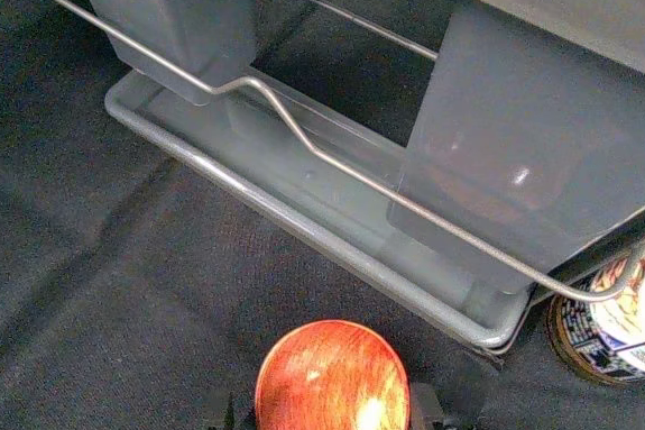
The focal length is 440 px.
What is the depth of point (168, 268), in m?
0.217
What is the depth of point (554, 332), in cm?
18.9
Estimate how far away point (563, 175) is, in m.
0.105
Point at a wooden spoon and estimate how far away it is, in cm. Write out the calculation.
Position in the image: (332, 410)
Edge pixels: (255, 405), (409, 407)
Size in the image = √((409 − 255)² + (407 − 405)²) = 154 px
True size ≈ 6.1 cm
Distance = focal length × true size ÷ size in the image = 440 × 6.1 ÷ 154 = 17.4 cm
